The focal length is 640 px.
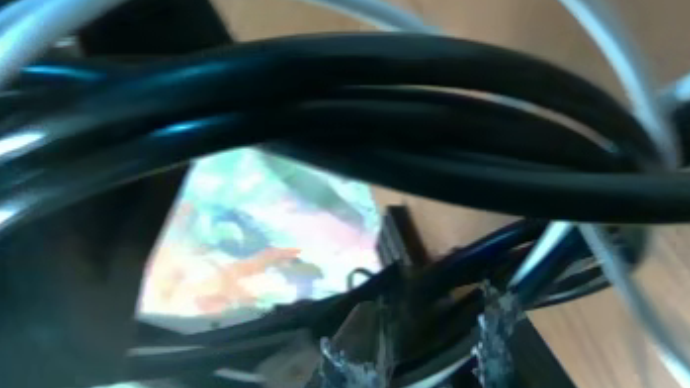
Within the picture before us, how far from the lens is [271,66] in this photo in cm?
8.0

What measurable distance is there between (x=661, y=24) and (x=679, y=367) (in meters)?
0.180

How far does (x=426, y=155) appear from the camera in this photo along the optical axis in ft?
0.285

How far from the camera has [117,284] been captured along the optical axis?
11.1 centimetres

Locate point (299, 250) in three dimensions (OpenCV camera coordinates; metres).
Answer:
(-0.080, 0.101, 1.219)

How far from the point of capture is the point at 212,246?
1.174 meters

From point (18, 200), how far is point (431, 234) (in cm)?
56.5

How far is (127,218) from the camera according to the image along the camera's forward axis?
11.4 centimetres

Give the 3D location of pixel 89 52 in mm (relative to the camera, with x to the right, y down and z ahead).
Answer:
(-50, -28, 130)

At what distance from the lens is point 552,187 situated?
84 millimetres

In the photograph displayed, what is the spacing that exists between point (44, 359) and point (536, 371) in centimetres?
7.2

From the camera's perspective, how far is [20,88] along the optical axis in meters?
0.090

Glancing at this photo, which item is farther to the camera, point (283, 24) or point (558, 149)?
point (283, 24)

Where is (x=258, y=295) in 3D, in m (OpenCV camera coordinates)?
(-0.159, 0.188, 1.259)

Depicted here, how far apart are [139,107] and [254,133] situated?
1.4cm

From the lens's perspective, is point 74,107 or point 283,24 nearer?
point 74,107

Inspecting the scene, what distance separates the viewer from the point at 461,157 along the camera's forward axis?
0.286 ft

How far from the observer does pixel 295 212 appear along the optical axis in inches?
46.03

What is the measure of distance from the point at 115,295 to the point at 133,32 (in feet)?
0.213
